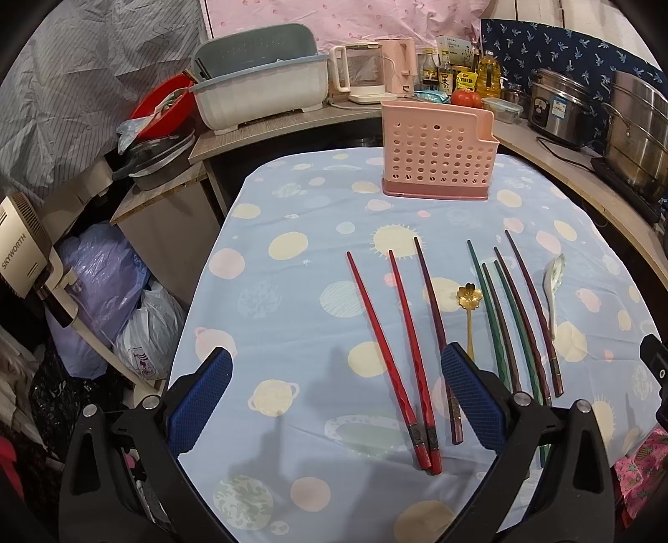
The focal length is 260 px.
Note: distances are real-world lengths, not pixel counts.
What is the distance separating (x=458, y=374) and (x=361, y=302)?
0.169 meters

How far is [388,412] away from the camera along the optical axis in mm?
178

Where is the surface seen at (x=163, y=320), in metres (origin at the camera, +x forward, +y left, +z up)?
(0.774, 0.625, -0.178)

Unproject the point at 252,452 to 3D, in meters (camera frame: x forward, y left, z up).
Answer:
(0.161, 0.066, -0.146)

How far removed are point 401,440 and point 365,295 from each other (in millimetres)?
145

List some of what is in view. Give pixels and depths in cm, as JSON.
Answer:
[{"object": "pink perforated utensil holder", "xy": [439, 153], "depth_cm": 32.9}, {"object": "gold flower spoon", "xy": [469, 309], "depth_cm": 23.4}, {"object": "grey dish rack", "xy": [259, 90], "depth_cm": 55.5}]

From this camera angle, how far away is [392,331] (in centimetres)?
23.0

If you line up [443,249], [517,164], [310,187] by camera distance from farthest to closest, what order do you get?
[517,164] → [310,187] → [443,249]

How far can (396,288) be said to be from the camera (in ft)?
0.867

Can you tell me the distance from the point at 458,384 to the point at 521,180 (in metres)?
0.539

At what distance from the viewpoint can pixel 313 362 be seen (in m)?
0.216

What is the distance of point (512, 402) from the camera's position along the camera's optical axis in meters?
0.061

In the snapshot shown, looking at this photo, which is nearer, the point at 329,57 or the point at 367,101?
the point at 329,57

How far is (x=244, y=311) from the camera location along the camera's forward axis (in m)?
0.261

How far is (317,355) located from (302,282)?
90 millimetres

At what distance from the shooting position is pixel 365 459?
0.503 feet

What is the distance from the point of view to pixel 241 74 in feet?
1.618

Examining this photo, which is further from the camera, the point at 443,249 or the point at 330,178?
the point at 330,178
